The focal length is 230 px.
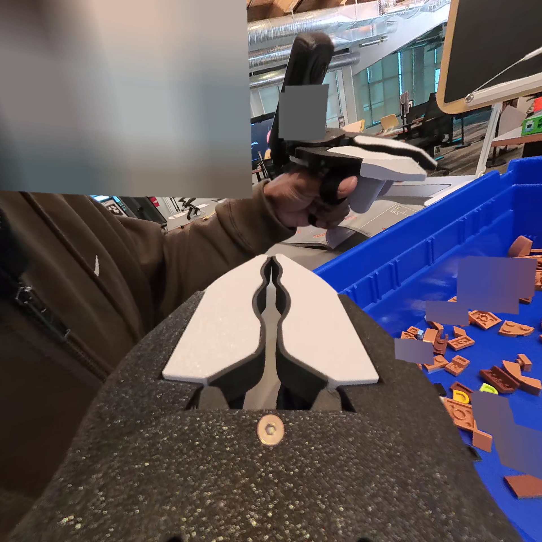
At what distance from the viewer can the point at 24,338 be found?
0.155 metres

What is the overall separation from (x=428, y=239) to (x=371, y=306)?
0.260ft

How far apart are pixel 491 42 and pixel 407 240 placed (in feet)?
1.538

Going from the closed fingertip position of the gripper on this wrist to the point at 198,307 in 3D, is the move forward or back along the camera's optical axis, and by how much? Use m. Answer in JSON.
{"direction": "back", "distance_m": 0.057}

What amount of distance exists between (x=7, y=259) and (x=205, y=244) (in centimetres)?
19.3

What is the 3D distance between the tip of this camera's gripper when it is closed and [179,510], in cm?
11.7

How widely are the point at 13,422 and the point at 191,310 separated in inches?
6.19

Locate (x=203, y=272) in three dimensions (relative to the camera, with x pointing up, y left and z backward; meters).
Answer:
(-0.003, 0.097, -0.329)

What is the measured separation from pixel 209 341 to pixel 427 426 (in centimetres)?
6.3

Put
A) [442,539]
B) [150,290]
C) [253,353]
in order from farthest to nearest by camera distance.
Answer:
[150,290] > [253,353] > [442,539]

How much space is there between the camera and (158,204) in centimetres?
266.4

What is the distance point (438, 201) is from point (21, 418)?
34.2cm

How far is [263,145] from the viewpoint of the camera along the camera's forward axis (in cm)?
499.1

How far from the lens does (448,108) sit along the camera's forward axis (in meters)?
0.449

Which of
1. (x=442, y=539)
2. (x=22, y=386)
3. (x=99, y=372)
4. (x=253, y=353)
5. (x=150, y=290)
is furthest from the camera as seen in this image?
(x=150, y=290)

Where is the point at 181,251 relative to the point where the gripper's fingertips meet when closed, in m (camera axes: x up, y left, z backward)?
(0.020, 0.131, -0.187)

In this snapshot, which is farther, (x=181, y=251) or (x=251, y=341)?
(x=181, y=251)

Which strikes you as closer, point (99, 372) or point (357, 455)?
point (357, 455)

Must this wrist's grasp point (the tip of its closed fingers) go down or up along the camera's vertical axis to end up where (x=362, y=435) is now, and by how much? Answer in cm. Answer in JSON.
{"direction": "down", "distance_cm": 4.4}

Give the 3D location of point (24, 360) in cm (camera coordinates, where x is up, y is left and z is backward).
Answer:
(-6.0, 16.4, -15.1)

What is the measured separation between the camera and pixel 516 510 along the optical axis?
0.351ft

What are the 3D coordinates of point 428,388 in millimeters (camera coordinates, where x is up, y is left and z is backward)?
(-32, -44, -63)

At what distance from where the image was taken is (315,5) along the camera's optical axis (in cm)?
447.4

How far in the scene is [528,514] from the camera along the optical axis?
105 millimetres

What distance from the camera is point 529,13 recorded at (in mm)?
334

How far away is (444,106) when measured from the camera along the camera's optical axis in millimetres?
455
